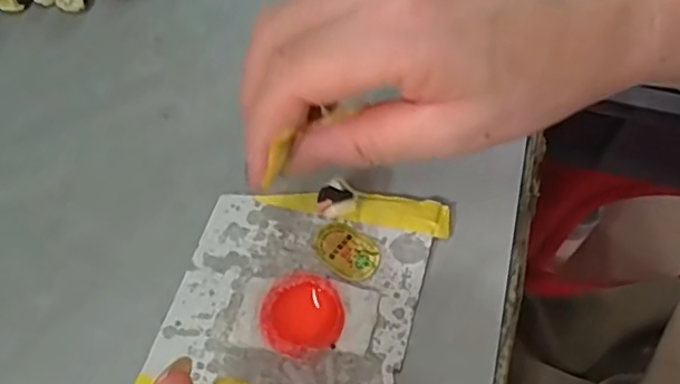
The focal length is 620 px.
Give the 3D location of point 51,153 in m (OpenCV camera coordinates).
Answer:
(-0.126, -0.017, 0.271)

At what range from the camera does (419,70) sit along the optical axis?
187mm

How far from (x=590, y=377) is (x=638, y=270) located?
2.524 ft

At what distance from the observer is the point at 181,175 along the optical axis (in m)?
0.266

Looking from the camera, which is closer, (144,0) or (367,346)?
(367,346)

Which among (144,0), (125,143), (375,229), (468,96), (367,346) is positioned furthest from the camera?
(144,0)

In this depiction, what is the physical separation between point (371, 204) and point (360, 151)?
45 mm

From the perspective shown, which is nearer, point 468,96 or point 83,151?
point 468,96

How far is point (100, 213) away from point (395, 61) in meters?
0.144

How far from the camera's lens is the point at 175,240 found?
0.251 meters

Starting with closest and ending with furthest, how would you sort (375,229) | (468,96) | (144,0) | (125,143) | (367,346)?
(468,96) < (367,346) < (375,229) < (125,143) < (144,0)

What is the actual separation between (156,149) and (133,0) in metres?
0.092

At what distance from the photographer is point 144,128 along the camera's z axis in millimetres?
279

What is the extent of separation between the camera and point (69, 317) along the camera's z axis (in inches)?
9.32

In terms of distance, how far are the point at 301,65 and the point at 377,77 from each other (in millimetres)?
24

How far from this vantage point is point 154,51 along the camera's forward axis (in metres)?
0.299

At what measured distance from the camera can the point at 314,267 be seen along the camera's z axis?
24.3cm

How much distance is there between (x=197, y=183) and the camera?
264 millimetres

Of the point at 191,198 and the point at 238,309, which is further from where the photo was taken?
the point at 191,198

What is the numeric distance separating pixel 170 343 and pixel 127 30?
0.161m

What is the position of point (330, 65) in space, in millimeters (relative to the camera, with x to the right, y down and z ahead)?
(-3, -38, 188)

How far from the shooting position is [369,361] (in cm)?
22.6

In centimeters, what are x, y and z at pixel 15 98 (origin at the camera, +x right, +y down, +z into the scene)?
(-14.9, -4.3, 28.4)
